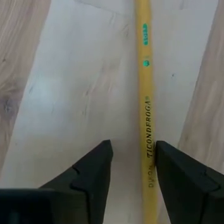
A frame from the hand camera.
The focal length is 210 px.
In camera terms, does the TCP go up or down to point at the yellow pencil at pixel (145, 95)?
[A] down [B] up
B
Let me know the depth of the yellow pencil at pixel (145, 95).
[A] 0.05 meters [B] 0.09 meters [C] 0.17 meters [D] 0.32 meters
B
